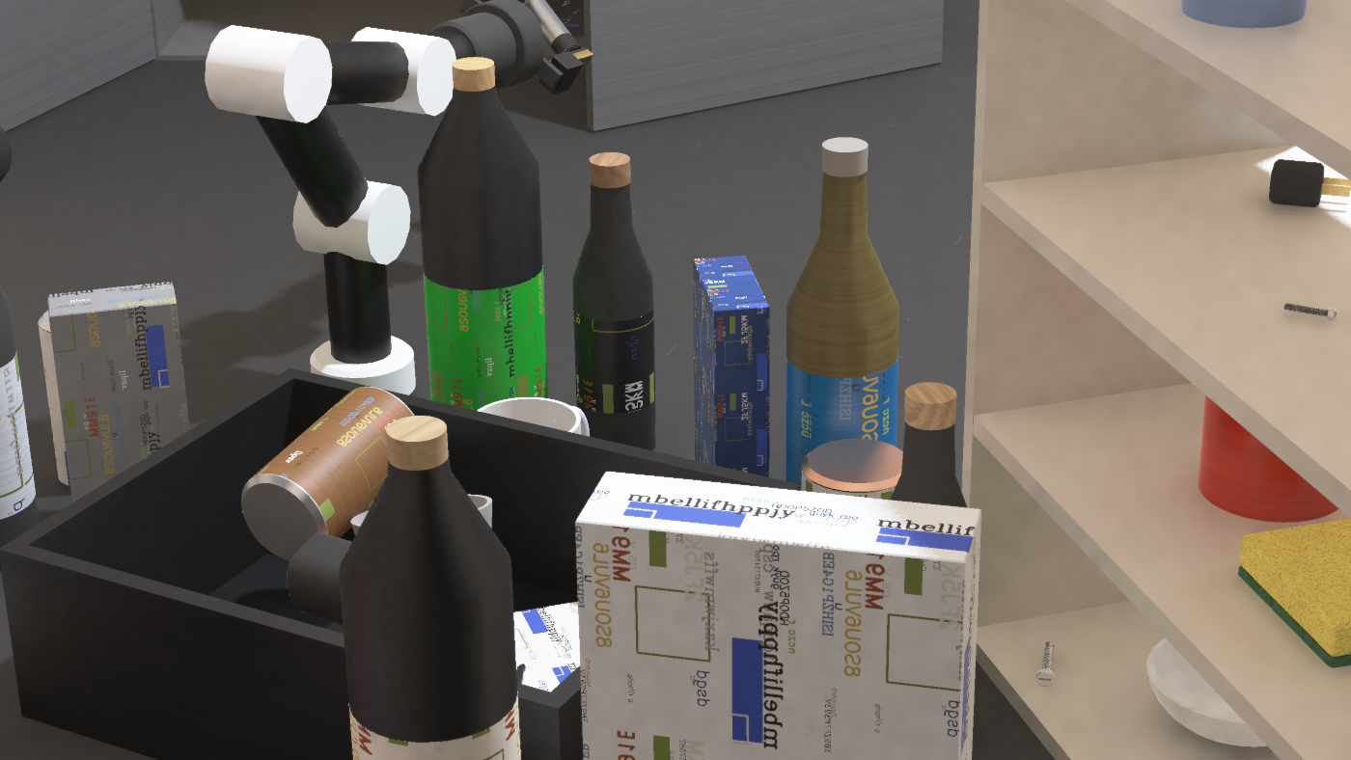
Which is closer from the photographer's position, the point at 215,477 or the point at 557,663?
the point at 557,663

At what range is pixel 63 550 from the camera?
63.16 inches

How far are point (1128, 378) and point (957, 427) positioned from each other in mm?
355

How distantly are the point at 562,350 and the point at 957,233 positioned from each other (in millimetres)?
433

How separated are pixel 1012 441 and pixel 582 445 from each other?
0.29 meters

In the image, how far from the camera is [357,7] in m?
3.02

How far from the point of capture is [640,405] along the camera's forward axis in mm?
1923

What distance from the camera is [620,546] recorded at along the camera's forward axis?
123.4 centimetres

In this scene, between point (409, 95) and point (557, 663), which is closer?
point (557, 663)

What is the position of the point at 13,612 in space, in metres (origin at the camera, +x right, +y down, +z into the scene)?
(-0.410, 0.144, 1.585)

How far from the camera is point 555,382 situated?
2.07m

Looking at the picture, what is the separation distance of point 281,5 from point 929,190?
3.132 feet

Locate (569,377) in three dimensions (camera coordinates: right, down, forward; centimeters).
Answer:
(-8.6, -0.2, 207.4)

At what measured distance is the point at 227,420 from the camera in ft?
5.68

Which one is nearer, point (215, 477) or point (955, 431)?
point (215, 477)

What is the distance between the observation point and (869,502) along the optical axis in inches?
49.06

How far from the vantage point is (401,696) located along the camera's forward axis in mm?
1291
